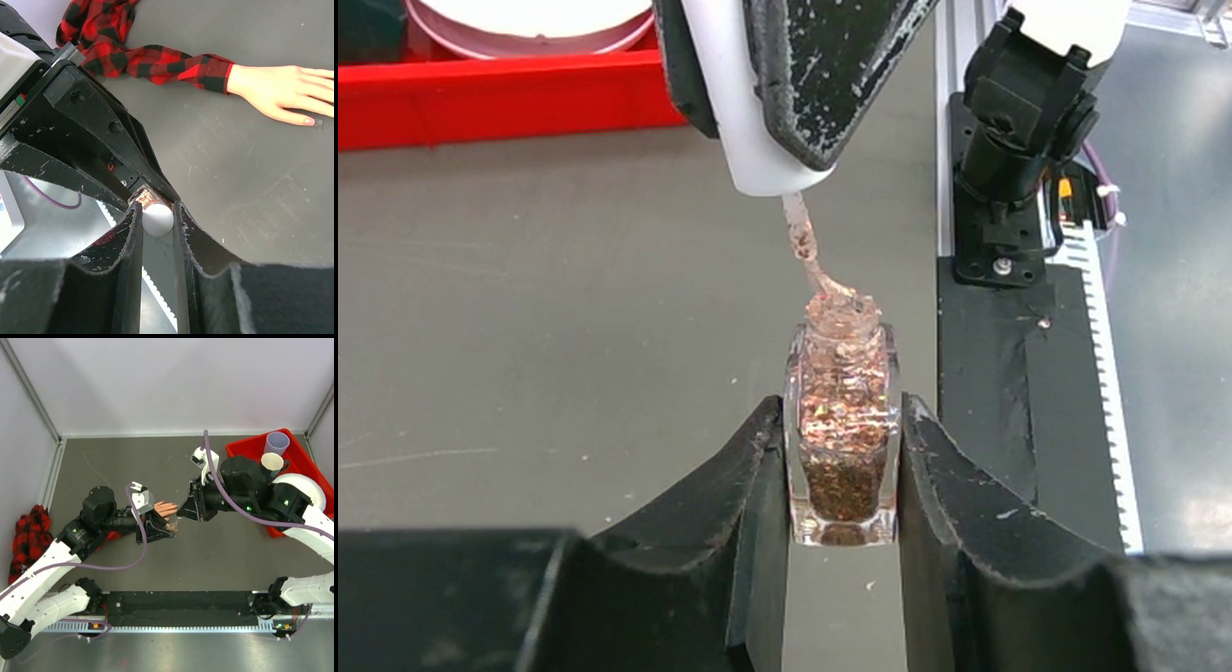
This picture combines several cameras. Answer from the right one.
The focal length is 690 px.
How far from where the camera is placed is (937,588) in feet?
0.231

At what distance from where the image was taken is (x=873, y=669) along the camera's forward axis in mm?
370

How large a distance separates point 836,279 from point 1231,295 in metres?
0.314

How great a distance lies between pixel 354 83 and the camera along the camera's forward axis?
1.460ft

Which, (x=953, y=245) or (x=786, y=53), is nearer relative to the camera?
(x=786, y=53)

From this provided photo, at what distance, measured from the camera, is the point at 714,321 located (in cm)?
46.7

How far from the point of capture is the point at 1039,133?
1.401 ft

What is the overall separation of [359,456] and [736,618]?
40.4 centimetres

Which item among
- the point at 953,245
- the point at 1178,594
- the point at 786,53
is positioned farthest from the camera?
the point at 953,245

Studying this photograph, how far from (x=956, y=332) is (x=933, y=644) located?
41.4cm

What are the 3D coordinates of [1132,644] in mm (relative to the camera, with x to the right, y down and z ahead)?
(16, 14, 30)

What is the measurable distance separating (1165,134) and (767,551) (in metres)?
0.646

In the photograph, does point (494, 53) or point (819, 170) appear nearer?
point (819, 170)

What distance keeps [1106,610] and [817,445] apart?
8.4 centimetres

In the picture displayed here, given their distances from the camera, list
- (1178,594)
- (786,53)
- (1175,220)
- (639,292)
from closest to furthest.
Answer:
(1178,594)
(786,53)
(639,292)
(1175,220)

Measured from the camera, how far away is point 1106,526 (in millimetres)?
414

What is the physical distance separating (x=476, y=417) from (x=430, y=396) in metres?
0.031

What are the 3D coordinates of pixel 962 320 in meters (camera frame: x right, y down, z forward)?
(0.126, -0.011, 0.482)

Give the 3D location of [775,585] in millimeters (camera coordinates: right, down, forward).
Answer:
(-1, 41, 114)

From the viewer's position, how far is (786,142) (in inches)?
3.63

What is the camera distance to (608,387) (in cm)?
43.8

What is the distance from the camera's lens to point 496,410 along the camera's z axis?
16.76 inches
